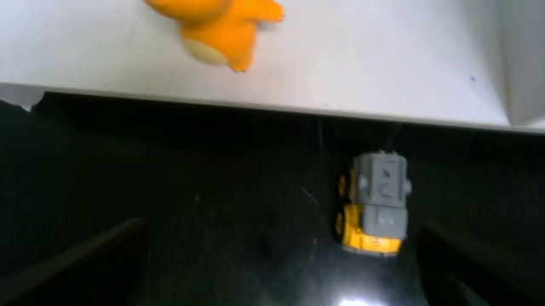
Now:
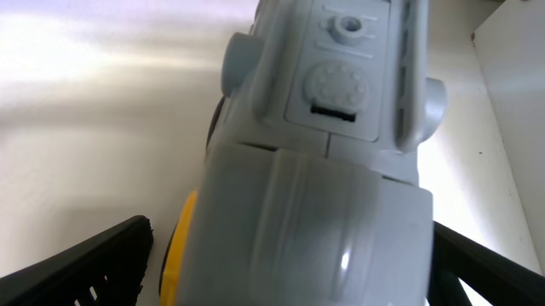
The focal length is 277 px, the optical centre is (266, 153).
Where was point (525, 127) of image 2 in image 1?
[516, 19]
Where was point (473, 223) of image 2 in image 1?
[482, 63]
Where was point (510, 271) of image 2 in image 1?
on the gripper
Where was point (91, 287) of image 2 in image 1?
on the gripper
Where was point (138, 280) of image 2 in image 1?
on the gripper
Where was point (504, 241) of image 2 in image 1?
[495, 70]
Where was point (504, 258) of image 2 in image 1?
on the gripper
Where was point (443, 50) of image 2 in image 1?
out of view
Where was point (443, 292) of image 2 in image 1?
on the gripper
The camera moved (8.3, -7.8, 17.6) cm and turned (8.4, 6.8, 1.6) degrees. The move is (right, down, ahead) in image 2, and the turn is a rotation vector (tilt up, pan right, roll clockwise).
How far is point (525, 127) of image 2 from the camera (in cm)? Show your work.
In image 1: (516, 19)
Lens distortion: small
With the camera's turn undone = (516, 19) rotated by (-8.4, -6.8, -1.6) degrees = (448, 70)
Disparity in x = 448 - 525 = -77 px
Pixels from centre = 448 - 266 = 182 px
Depth = (focal length * move right - pixels from centre * move ahead) / disparity = (277 * 8.3 - 182 * 17.6) / (-77) = (2299.1 - 3203.2) / (-77) = -904.1 / (-77) = 11.7 cm
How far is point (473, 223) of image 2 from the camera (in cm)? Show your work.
In image 1: (482, 63)
Lens distortion: small
With the camera's turn undone = (482, 63) rotated by (-8.4, -6.8, -1.6) degrees = (425, 106)
Disparity in y = 106 - 223 = -117 px
Pixels from centre = 106 - 153 = -47 px
Depth = (focal length * move down - pixels from centre * move ahead) / disparity = (277 * (-7.8) - (-47) * 17.6) / (-117) = (-2160.6 - (-827.2)) / (-117) = -1333.4 / (-117) = 11.4 cm
